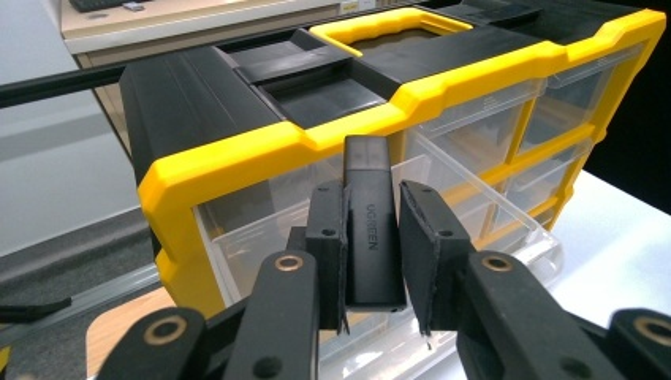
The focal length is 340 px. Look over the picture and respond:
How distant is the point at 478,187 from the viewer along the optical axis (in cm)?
15.5

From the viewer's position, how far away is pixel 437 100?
0.601 ft

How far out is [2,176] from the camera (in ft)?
3.624

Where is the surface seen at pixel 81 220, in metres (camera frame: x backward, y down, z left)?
(-1.322, 0.119, 0.989)

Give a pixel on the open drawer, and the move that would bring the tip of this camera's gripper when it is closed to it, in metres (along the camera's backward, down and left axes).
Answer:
[475,182], offset (-0.042, -0.011, -0.054)

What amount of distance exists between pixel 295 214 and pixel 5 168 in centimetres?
141.2

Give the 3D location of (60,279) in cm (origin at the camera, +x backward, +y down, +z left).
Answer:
(-125.6, 32.9, 101.6)

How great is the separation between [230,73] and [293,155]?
8.8cm

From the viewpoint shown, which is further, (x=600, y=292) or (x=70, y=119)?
(x=70, y=119)

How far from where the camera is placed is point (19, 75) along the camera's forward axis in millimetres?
993

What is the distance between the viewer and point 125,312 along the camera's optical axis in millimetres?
462

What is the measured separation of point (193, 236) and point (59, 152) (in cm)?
133.1

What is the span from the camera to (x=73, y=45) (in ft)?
3.307

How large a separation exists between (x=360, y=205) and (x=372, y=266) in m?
0.026

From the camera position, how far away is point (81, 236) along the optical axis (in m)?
1.340

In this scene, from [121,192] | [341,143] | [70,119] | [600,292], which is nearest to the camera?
[341,143]

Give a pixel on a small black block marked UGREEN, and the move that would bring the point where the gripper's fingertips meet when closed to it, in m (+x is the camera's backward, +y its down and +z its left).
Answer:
(372, 220), offset (0.009, 0.002, -0.001)

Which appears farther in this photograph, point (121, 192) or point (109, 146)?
point (121, 192)

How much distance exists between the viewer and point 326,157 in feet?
0.566
